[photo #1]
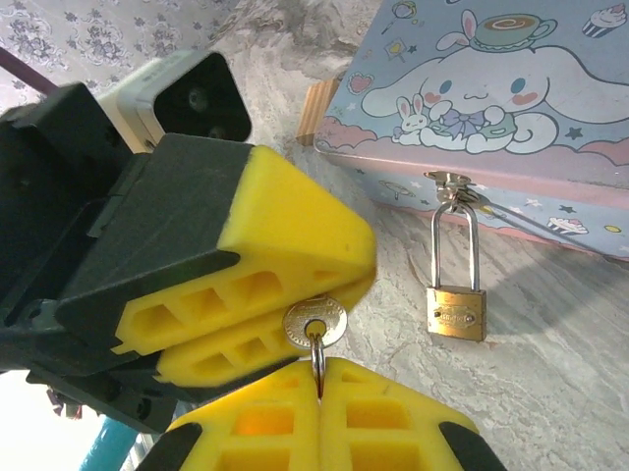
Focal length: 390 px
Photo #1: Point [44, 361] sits 8.5 centimeters from the camera.
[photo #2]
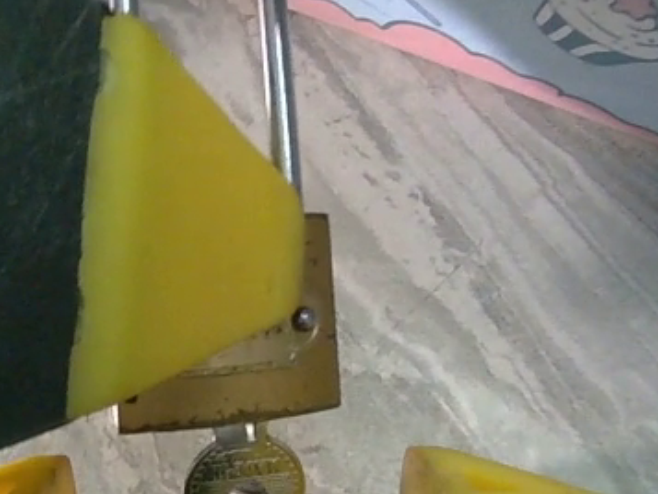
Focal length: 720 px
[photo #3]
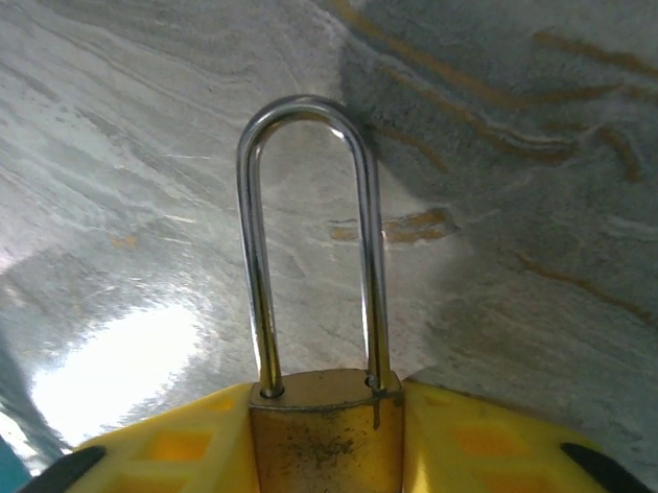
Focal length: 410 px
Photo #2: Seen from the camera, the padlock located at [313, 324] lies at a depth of 9.2 centimeters.
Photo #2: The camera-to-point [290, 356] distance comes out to 9.0 centimeters.
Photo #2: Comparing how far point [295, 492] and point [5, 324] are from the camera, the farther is point [295, 492].
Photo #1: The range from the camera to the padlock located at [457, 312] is 20.0 centimeters.
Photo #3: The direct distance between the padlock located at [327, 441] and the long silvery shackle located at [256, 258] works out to 3.6 centimeters.
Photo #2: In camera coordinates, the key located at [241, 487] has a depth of 9.5 centimeters.
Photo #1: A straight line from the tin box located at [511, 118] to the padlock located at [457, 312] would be 9.8 centimeters long.
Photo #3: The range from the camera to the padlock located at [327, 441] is 7.5 centimeters.
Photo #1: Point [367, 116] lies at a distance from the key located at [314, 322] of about 15.4 centimeters.
